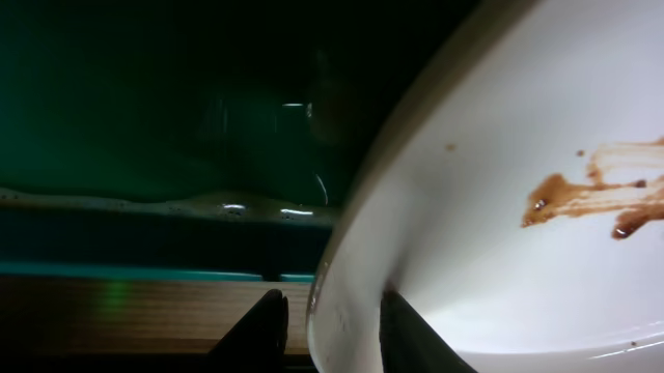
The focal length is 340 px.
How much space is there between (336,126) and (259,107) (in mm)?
17

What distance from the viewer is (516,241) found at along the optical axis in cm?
10.1

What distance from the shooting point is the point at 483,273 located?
106 millimetres

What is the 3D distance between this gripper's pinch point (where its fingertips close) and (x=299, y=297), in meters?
0.04

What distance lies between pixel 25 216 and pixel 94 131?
30 mm

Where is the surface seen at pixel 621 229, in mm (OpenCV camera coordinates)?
(90, 13, 104)

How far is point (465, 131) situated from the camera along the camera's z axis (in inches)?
2.95

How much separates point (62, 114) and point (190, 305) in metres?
0.09

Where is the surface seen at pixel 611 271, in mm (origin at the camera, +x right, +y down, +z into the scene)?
(97, 30, 117)

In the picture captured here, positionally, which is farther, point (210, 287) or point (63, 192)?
point (210, 287)

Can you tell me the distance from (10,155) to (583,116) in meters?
0.13

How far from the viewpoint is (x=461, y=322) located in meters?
0.12

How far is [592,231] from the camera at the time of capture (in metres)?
0.10

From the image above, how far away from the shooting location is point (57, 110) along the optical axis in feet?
0.21

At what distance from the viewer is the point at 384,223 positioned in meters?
0.08

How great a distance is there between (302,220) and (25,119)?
62 millimetres

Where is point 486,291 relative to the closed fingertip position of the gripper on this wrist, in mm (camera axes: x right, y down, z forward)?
(52, 1, 17)

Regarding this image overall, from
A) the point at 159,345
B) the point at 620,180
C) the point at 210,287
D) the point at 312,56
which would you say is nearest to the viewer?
the point at 312,56

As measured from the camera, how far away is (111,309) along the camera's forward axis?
132mm

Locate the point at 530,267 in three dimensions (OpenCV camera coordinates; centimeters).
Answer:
(6.4, 2.6, 10.9)

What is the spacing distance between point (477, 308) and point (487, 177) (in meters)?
0.06

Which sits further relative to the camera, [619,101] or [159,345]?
[159,345]

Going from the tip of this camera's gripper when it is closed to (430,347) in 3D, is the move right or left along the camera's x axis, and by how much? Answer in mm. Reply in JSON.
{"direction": "right", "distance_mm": 19}

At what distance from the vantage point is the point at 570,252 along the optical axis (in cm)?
10.8

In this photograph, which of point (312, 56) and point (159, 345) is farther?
point (159, 345)

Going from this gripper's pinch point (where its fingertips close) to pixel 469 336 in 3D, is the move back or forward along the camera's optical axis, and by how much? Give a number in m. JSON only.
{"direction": "forward", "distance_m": 0.029}

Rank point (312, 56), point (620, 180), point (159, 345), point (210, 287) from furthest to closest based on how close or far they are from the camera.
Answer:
point (159, 345) → point (210, 287) → point (620, 180) → point (312, 56)
